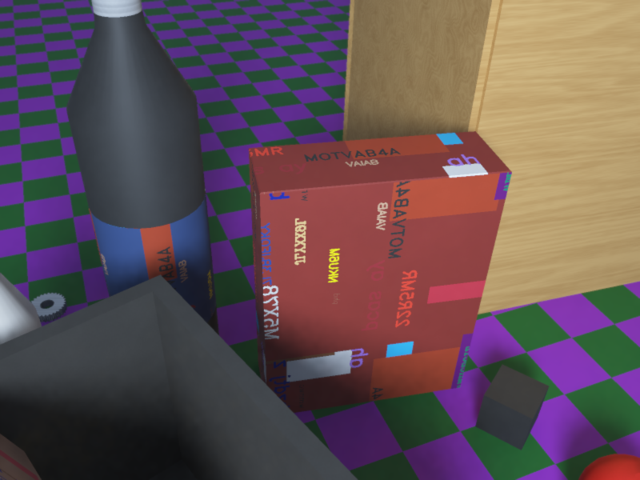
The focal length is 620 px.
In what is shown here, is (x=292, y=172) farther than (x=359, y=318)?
No

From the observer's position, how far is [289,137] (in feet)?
2.96

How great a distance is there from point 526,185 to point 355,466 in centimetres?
26.9

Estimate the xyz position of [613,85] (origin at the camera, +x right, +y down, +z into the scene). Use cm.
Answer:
(23.2, -12.3, 49.4)

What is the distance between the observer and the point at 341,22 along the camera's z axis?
4.382ft

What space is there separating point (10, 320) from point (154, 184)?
12.5 centimetres

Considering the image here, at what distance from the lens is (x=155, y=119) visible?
40.7 cm

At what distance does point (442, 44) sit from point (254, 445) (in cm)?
34.2

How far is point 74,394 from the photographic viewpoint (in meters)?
0.37

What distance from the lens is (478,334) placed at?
59.0cm

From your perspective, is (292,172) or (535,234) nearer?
(292,172)

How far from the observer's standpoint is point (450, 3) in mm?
479

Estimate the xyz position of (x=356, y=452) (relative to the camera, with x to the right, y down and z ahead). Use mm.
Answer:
(28, 164, 482)

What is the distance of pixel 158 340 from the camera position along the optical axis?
0.39 metres

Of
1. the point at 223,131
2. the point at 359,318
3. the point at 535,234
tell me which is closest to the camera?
the point at 359,318

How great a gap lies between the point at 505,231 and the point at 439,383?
0.15 m

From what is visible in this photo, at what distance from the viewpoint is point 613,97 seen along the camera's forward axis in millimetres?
502

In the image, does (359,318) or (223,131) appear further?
(223,131)

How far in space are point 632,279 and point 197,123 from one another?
1.578 ft

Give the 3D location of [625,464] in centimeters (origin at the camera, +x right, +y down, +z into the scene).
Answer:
(20.2, 14.8, 41.3)

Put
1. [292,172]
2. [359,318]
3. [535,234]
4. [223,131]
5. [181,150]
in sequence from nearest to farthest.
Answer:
1. [292,172]
2. [181,150]
3. [359,318]
4. [535,234]
5. [223,131]

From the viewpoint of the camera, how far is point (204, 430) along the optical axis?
0.39m

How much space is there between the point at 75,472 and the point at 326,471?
0.682ft
